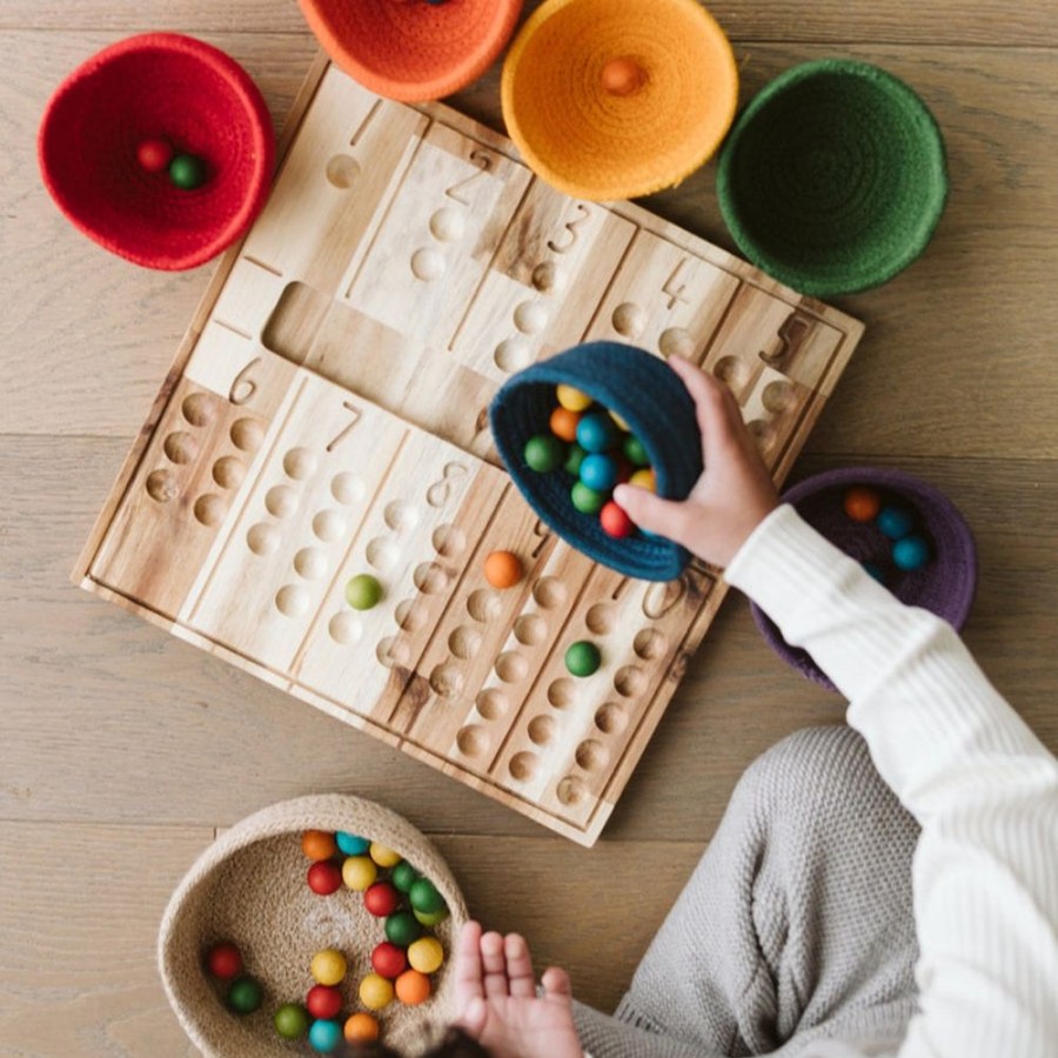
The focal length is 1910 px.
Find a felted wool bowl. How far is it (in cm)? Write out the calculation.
Position in the image: (174, 115)
Endpoints: (66, 80), (252, 221)
Size in the image = sqrt((252 - 66)^2 + (221 - 80)^2) = 233 px
Actual size: about 14.1 cm
Distance = focal length * actual size / size in the image = 1910 * 14.1 / 233 = 115.6 cm
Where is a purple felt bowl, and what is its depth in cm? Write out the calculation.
Position in the image: (875, 547)
Endpoints: (752, 605), (971, 537)
Size in the image = sqrt((971 - 752)^2 + (605 - 537)^2) = 229 px
Actual size: about 13.9 cm
Distance = focal length * actual size / size in the image = 1910 * 13.9 / 229 = 115.9 cm
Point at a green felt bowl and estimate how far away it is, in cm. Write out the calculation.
Position in the image: (832, 176)
Endpoints: (785, 282), (882, 71)
Size in the image = sqrt((882 - 785)^2 + (282 - 71)^2) = 232 px
Actual size: about 13.9 cm
Distance = focal length * actual size / size in the image = 1910 * 13.9 / 232 = 114.4 cm
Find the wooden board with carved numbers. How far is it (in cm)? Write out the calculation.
Position in the image: (409, 449)
Endpoints: (427, 761), (444, 108)
Size in the image = sqrt((444 - 427)^2 + (761 - 108)^2) = 653 px
Actual size: about 40.3 cm
Distance = focal length * actual size / size in the image = 1910 * 40.3 / 653 = 117.9 cm
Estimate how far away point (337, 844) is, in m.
1.235
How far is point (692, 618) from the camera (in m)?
1.178
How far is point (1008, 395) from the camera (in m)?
1.184
